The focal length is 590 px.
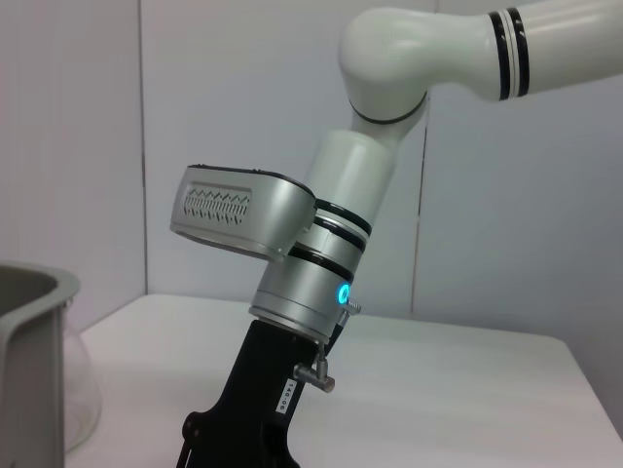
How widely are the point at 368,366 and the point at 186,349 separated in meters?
0.208

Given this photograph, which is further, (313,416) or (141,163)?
(141,163)

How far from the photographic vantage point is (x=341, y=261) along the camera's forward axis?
0.385 meters

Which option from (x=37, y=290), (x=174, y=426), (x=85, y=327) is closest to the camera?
(x=37, y=290)

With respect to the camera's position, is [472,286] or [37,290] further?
[472,286]

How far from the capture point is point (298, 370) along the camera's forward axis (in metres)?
0.372

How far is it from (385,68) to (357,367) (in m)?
0.375

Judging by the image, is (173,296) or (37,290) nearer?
(37,290)

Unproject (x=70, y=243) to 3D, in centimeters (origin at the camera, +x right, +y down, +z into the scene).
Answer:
(-26.9, 0.6, 68.6)

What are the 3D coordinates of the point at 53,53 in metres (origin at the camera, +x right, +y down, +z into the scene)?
(-0.265, -0.194, 0.630)

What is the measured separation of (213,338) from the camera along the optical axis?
719mm

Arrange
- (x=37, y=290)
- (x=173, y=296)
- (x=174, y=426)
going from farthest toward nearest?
1. (x=173, y=296)
2. (x=174, y=426)
3. (x=37, y=290)

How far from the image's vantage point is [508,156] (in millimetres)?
767

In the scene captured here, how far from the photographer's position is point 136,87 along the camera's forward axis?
80.8cm

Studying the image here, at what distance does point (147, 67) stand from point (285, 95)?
194mm

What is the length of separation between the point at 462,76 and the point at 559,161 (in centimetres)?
44.1

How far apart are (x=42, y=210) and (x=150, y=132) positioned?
0.237 m

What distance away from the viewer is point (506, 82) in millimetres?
373

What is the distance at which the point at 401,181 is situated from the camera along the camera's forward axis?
2.603 feet

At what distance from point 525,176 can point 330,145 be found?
1.468ft

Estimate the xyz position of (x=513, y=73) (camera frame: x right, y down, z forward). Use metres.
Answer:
(0.128, -0.101, 0.368)

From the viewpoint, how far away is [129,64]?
0.787 m

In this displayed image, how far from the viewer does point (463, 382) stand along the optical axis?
0.631 metres
